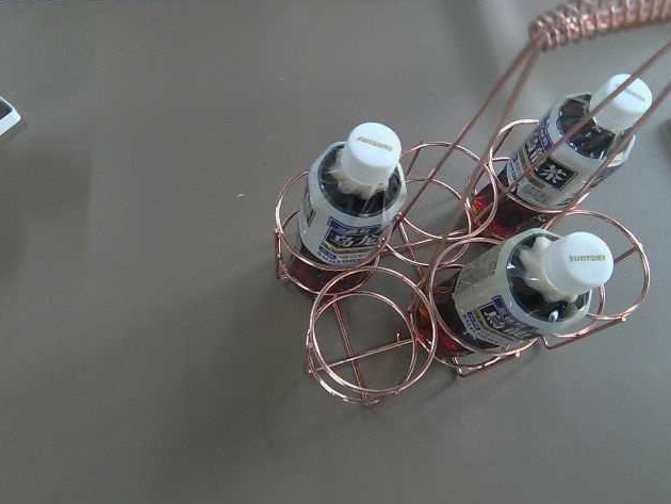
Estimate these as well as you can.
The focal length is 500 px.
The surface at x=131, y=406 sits 40.2 centimetres from the camera.
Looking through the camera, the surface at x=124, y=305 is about 43.4 centimetres away.
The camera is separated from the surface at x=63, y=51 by 53.2 centimetres.
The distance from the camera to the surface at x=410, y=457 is 40.9 centimetres.
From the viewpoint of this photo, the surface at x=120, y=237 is 45.8 centimetres away.
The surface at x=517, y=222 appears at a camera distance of 43.0 centimetres.
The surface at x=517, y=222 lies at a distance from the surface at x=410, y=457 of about 21.9 centimetres.
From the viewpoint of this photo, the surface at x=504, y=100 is 57.1 centimetres away.
